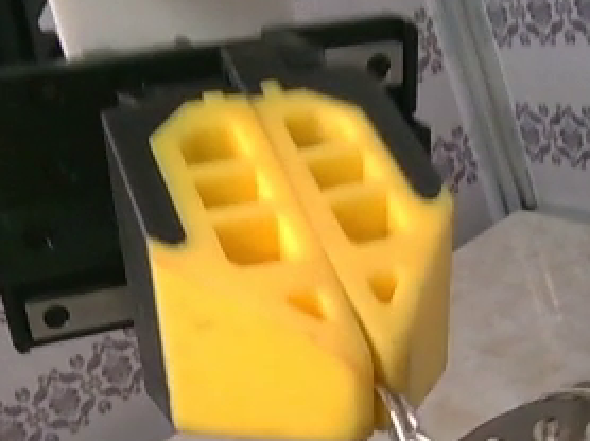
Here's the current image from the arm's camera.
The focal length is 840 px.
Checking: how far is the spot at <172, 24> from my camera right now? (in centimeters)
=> 17.9 centimeters.
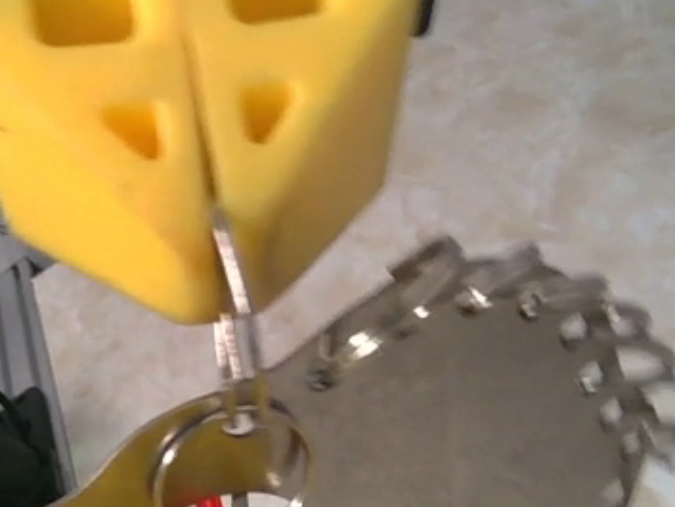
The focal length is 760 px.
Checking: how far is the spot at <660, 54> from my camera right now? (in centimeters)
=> 58.4 centimeters.
